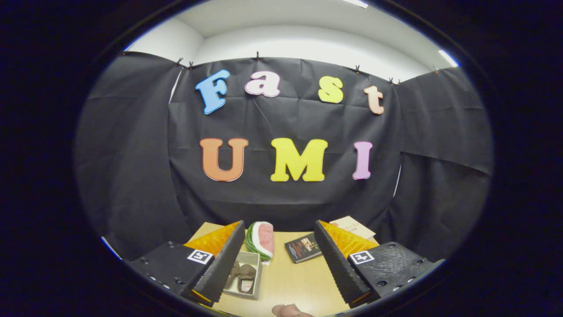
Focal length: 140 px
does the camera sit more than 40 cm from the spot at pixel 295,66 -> yes
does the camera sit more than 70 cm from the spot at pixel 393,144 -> yes
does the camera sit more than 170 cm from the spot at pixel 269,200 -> no
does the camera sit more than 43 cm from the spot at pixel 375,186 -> yes
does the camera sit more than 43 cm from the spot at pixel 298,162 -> yes
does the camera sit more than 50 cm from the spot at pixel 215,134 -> yes
